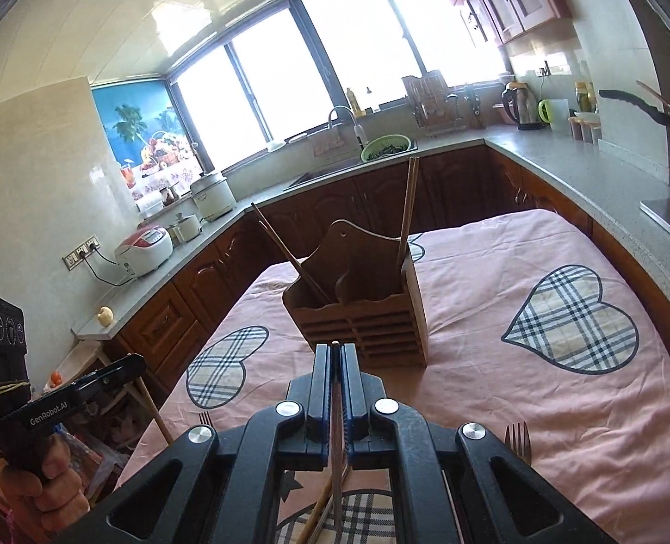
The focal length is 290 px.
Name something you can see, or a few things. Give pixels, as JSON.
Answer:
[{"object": "darker chopstick", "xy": [336, 460]}]

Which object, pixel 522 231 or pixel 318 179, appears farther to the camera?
pixel 318 179

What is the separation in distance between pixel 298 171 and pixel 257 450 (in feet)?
7.18

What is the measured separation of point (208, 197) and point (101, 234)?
0.77m

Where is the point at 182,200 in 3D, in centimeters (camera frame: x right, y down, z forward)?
(-113.5, -54.3, 186.5)

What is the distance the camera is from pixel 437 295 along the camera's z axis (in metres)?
0.44

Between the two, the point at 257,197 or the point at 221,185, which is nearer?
the point at 221,185

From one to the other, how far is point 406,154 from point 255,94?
1.50 meters

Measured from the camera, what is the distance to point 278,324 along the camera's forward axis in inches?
21.38

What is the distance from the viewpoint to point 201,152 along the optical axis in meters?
2.29

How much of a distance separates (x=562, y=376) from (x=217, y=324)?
142.4cm

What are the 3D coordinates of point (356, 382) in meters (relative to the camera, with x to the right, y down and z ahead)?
(0.007, 0.038, 0.092)

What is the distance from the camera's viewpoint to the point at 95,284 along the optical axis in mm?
1176

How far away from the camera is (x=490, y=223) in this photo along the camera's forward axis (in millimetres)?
562

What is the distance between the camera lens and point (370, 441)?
0.07 meters

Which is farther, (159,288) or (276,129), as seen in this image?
(276,129)

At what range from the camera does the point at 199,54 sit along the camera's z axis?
5.730 ft

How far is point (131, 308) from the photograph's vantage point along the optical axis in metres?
0.91
